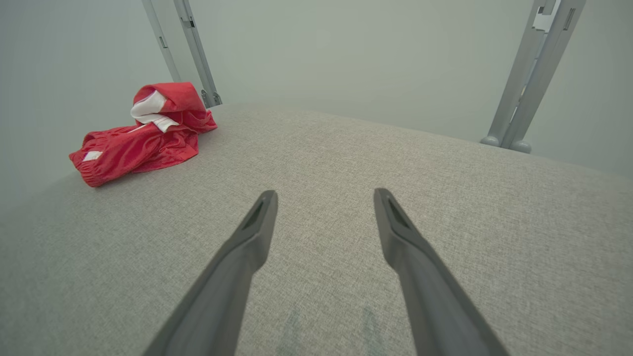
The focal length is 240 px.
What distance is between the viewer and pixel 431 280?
66 millimetres

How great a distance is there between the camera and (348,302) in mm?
163

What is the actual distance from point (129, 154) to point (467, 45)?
2.077 ft

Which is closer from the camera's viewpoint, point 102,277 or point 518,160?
point 102,277

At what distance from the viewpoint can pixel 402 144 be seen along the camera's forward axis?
1.065 ft

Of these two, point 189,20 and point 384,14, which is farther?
point 189,20

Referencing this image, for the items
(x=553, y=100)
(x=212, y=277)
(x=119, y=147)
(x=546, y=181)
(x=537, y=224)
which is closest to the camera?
(x=212, y=277)

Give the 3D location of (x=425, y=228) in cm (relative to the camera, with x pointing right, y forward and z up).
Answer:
(9.3, 20.3, -4.3)

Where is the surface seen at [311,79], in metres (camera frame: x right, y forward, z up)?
(-0.010, 0.750, 0.301)

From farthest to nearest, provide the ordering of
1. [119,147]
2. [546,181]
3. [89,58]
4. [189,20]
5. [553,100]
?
[189,20] → [89,58] → [553,100] → [119,147] → [546,181]

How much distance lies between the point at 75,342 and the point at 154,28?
3.012ft

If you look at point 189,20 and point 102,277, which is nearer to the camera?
point 102,277

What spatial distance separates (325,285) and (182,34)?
1.04 meters

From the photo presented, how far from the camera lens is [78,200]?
0.29m

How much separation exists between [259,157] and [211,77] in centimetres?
85.3

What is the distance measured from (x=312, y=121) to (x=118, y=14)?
73.6cm

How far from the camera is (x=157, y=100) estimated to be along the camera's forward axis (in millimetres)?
293

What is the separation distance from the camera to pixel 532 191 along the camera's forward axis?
232 millimetres

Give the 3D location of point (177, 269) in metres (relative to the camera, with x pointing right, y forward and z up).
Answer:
(-0.114, 0.200, -0.077)

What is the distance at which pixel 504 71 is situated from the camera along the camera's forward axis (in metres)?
0.49

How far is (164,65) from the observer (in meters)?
0.82

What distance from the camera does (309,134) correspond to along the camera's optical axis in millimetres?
360

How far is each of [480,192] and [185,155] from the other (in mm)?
355
